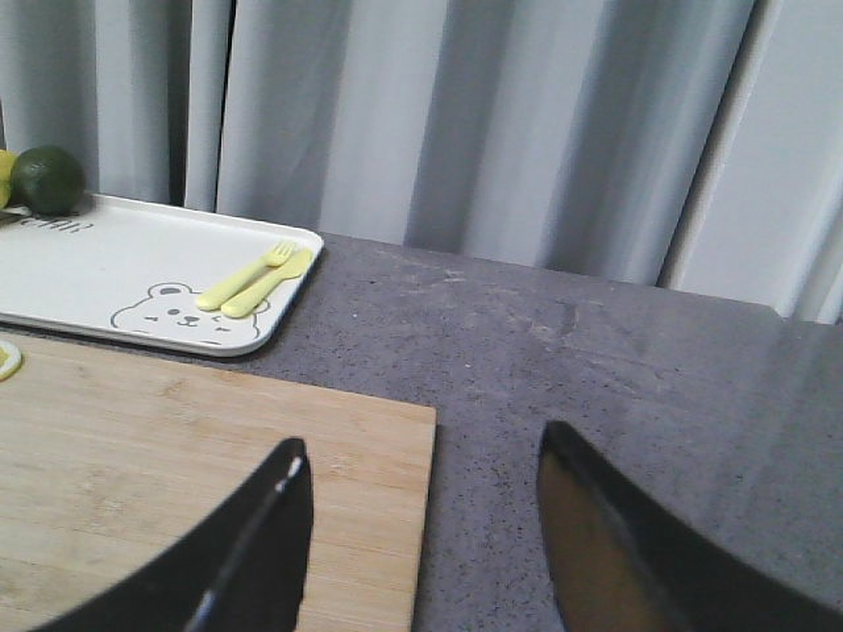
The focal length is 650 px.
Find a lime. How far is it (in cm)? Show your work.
Pixel: (48, 178)
Edge pixels: (48, 146), (48, 215)
Size in pixels = 215 − 146 = 69 px
Actual size ≈ 6.9 cm
Distance from the camera = focal length × actual size ÷ size in pixels = 650 × 6.9 ÷ 69 = 65.0 cm
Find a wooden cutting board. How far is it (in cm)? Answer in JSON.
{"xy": [124, 447], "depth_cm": 37.2}
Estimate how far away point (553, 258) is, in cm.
77.4
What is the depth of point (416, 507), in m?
0.360
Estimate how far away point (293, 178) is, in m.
0.779
